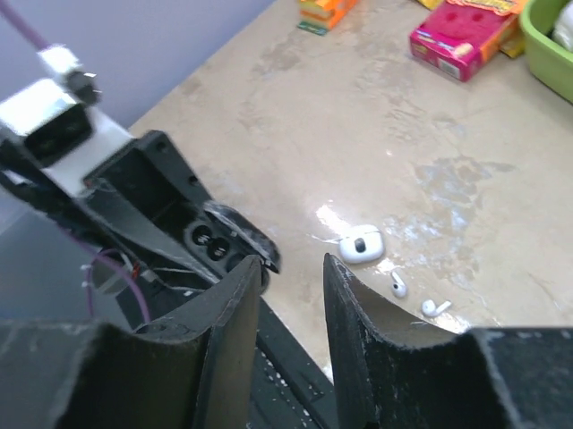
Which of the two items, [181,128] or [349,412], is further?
[181,128]

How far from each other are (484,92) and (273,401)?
1.594 feet

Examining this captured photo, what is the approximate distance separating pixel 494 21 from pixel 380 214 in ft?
0.987

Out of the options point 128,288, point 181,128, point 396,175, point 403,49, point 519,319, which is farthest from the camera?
point 181,128

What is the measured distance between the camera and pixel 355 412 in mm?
74

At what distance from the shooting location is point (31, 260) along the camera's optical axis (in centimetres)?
60.7

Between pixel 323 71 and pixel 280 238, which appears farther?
pixel 323 71

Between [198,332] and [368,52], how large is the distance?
611 millimetres

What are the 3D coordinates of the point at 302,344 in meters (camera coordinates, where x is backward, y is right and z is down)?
(-0.417, 0.010, 0.148)

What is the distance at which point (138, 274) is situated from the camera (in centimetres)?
51.2

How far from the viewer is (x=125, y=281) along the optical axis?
0.521 metres

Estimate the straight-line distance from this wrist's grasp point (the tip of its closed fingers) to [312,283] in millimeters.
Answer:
302

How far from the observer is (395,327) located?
2.87 inches

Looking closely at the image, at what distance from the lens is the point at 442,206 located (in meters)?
0.434

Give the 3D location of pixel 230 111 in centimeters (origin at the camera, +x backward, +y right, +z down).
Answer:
(-62.1, -11.1, -19.2)

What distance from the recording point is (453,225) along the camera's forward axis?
0.420 meters

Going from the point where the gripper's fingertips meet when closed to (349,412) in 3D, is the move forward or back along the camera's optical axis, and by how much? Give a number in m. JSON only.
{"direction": "back", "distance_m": 0.070}

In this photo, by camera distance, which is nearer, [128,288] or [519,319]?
[519,319]

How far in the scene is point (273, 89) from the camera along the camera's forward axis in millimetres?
611

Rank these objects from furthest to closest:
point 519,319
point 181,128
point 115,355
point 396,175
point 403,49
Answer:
1. point 181,128
2. point 403,49
3. point 396,175
4. point 519,319
5. point 115,355

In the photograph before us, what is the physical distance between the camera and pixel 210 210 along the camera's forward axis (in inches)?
9.16

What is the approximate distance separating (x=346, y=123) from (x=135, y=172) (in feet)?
1.185

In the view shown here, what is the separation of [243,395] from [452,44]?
0.533 m

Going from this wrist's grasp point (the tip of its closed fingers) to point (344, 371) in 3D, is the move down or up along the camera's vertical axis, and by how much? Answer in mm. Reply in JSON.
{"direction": "down", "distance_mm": 19}

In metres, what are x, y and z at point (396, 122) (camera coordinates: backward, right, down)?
(-0.506, 0.148, -0.140)

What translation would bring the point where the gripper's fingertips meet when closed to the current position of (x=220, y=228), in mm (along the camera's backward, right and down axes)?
(-87, -47, -12)

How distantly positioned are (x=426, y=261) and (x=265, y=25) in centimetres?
56.2
